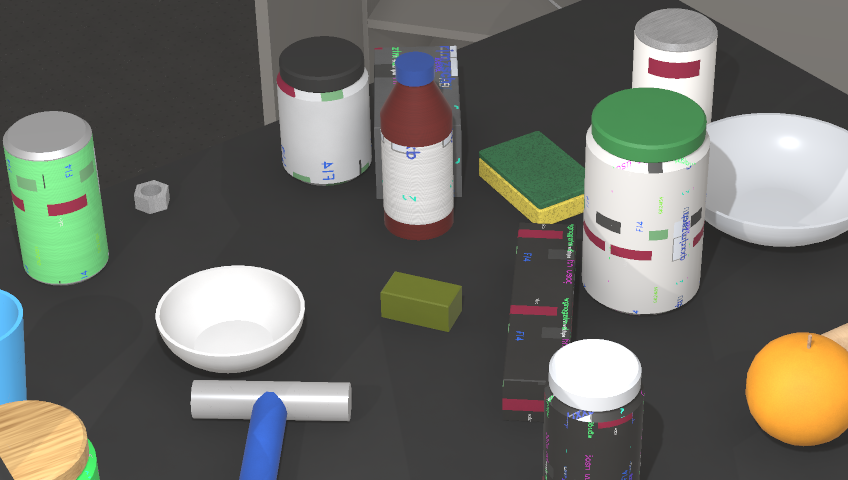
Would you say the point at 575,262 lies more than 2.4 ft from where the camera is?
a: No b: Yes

b: Yes

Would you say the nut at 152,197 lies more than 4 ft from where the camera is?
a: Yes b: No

a: Yes

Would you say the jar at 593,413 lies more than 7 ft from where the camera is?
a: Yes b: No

b: No

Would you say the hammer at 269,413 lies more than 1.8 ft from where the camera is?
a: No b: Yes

b: Yes

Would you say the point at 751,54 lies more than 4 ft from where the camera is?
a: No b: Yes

b: Yes

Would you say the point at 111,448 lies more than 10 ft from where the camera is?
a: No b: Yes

a: No

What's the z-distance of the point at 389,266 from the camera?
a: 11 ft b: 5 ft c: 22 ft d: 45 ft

b: 5 ft

